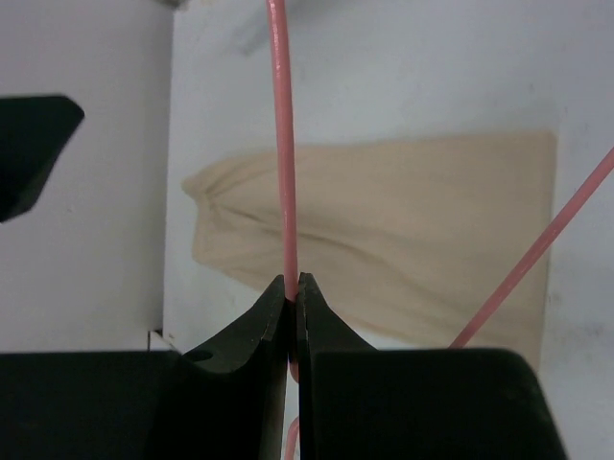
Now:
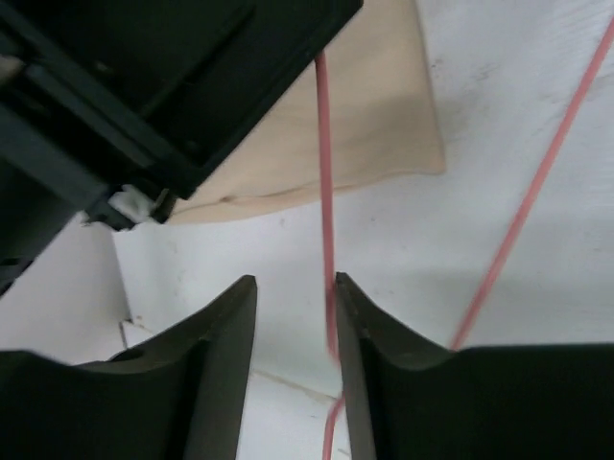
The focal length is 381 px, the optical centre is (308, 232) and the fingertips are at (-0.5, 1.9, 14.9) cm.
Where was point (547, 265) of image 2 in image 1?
out of view
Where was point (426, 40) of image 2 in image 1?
[548, 281]
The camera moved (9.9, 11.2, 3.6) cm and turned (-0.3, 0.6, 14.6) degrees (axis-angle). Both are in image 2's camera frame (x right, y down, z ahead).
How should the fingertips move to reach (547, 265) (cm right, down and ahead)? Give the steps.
Same point in image 1: out of view, so can't triangulate
Depth ≈ 21.7 cm
Right of the camera ≈ 13.8 cm
Down from the camera ≈ 1.9 cm
Offset = (right, down, depth) - fingertips = (13.8, 1.9, 21.7) - (-0.5, 1.9, 14.9) = (14.3, 0.0, 6.8) cm
Would the fingertips close on that exact spot? no
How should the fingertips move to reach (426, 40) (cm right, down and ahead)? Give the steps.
Same point in image 1: (548, 281)
Lens distortion: small
Corrected for the turn = (548, 281) rotated by (0.3, -0.6, -14.6) degrees = (547, 218)
Disparity in y = 218 - 40 = 178 px
Pixels from centre = 218 - 232 = -14 px
Depth = (focal length · move down - pixels from centre · move ahead) / disparity = (381 · 11.2 - (-14) · 3.6) / 178 = (4267.2 - (-50.4)) / 178 = 4317.6 / 178 = 24.3 cm
Right of the camera ≈ 7.6 cm
Down from the camera ≈ -12.4 cm
Offset = (right, down, depth) - fingertips = (7.6, -12.4, 24.3) - (-0.5, 1.9, 14.9) = (8.1, -14.3, 9.4) cm
Would the fingertips close on that exact spot? no
